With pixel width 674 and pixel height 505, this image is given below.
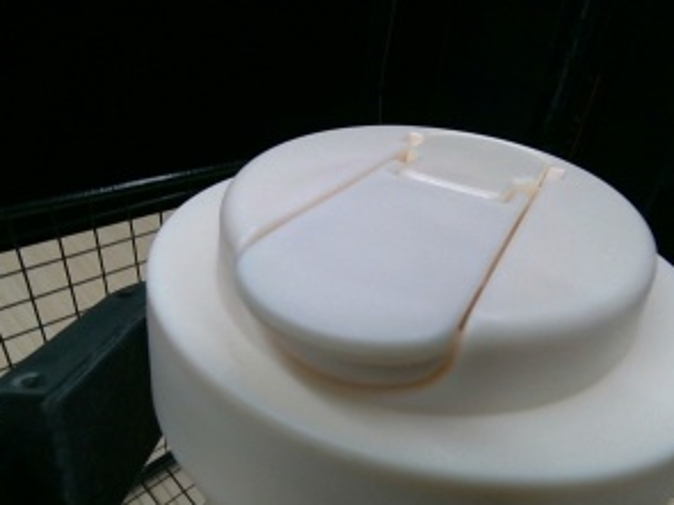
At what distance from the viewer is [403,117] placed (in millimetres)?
1490

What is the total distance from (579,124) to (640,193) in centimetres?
27.9

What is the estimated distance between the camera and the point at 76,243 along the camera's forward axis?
1.483 feet

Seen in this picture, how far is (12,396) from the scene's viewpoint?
0.197ft

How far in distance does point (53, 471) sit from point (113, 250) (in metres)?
0.421

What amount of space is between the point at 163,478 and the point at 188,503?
0.80 inches

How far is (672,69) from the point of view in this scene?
118.6 cm

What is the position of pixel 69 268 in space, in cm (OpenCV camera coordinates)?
(-22.0, 1.3, 42.0)

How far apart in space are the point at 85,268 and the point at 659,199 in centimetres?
137.4

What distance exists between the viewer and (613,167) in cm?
136.9

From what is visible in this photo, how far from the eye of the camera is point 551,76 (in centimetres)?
130.5

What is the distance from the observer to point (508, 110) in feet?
4.459

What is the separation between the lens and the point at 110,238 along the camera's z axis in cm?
46.6

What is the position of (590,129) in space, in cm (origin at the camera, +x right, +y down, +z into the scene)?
(73.4, -35.7, 140.1)

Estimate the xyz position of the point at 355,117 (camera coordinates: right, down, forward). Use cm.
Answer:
(5.8, -40.7, 150.6)

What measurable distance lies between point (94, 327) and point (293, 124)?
1.385 metres

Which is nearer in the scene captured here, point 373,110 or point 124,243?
point 124,243

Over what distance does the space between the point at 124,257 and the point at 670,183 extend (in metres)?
1.350

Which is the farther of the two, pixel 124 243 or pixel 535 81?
pixel 535 81

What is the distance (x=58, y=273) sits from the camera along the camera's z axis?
412 mm
